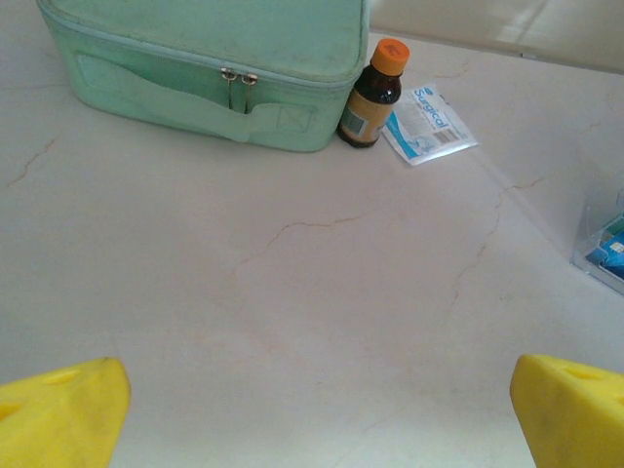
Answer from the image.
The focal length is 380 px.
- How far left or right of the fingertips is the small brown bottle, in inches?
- 2.0 inches right.
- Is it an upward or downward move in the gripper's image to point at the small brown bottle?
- Up.
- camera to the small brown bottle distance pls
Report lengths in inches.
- 13.1 inches.
